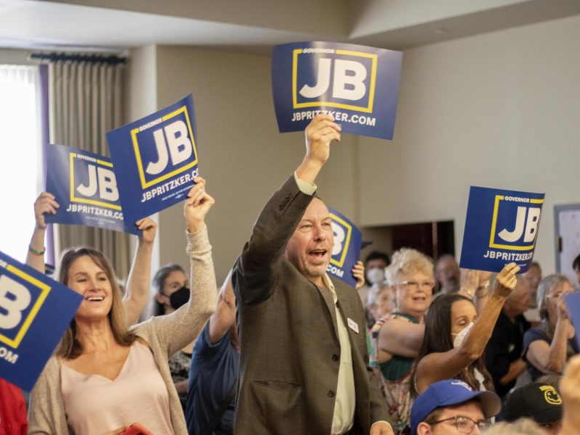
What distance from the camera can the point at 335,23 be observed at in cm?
824

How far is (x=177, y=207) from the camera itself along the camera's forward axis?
828cm

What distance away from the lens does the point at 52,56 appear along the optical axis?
8.44m

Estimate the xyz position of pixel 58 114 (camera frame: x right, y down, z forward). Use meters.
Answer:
(-2.09, -0.93, 8.42)

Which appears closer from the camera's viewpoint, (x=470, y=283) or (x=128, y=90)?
(x=470, y=283)

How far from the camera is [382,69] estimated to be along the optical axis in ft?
10.8

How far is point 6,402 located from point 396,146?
21.2ft

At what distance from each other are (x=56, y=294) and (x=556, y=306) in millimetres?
3177

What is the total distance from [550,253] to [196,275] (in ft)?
17.6

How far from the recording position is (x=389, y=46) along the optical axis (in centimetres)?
865

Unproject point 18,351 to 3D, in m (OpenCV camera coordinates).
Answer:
(-0.74, 0.37, 2.53)

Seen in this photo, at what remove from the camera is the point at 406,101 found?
347 inches

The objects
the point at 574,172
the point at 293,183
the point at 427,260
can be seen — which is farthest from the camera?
the point at 574,172

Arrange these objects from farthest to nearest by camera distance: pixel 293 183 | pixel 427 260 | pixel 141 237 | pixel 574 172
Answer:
pixel 574 172 → pixel 427 260 → pixel 141 237 → pixel 293 183

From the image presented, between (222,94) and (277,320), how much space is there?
6083mm

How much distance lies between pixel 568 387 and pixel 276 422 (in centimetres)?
139

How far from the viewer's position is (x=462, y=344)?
3.21m

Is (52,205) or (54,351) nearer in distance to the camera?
(54,351)

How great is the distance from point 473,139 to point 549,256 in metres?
1.26

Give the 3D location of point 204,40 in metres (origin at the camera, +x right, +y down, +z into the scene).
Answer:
(-0.76, -1.57, 8.28)

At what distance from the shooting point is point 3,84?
27.4 feet

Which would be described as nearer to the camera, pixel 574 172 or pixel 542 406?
pixel 542 406

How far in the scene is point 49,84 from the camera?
332 inches
